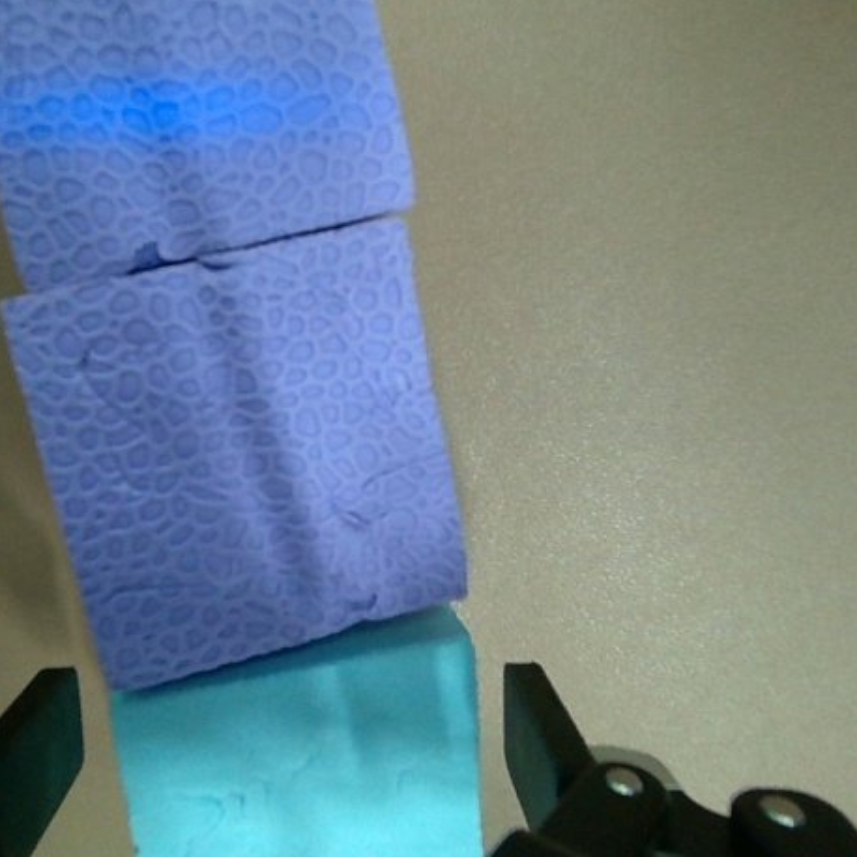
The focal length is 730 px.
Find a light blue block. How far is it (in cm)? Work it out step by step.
Pixel: (334, 745)
Edge pixels: (117, 743), (478, 731)
Size in the image = sqrt((478 - 117)^2 + (743 - 731)^2) = 361 px
Physical size: about 6.0 cm
Distance = focal length * physical size / size in the image = 730 * 6.0 / 361 = 12.1 cm
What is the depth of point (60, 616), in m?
0.182
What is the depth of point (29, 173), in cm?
9.9
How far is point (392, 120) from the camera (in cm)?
10.4
